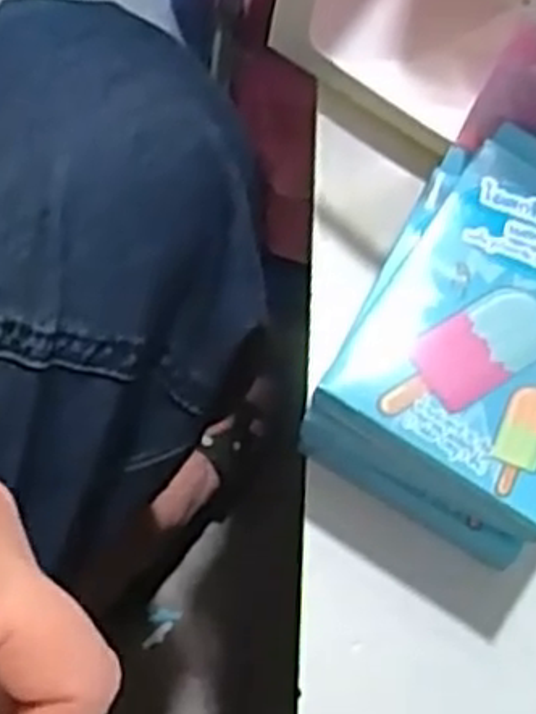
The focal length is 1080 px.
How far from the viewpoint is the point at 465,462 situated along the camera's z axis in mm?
325

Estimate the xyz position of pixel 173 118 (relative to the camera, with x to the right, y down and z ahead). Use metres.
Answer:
(-0.031, -0.076, 0.359)

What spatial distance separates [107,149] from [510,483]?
0.533 ft

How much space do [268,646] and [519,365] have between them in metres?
0.49

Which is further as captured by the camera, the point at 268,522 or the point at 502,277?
the point at 268,522

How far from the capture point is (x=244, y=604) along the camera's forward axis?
787 millimetres

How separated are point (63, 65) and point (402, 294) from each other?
0.426 feet

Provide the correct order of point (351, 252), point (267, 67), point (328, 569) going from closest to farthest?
point (328, 569), point (351, 252), point (267, 67)

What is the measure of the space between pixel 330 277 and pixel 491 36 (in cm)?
10.6

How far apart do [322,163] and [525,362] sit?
0.14 meters

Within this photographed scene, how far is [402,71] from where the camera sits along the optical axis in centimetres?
44.0

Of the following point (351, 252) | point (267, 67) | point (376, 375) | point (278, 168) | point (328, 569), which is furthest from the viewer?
point (278, 168)

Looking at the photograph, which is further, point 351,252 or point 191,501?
point 191,501

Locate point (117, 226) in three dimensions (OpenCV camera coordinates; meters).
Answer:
(-0.049, -0.041, 0.352)

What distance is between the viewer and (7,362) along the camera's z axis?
1.144ft

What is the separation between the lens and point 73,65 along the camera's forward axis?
352 millimetres

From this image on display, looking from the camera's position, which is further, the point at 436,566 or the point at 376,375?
the point at 436,566

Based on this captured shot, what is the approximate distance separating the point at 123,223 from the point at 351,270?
9.8 cm

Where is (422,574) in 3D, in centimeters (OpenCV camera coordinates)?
(5.4, 7.6, 37.6)

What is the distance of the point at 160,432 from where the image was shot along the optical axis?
404 mm

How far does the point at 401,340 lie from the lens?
33.8cm

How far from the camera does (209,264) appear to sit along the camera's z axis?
0.37 m

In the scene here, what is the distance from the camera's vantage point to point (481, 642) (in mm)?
369
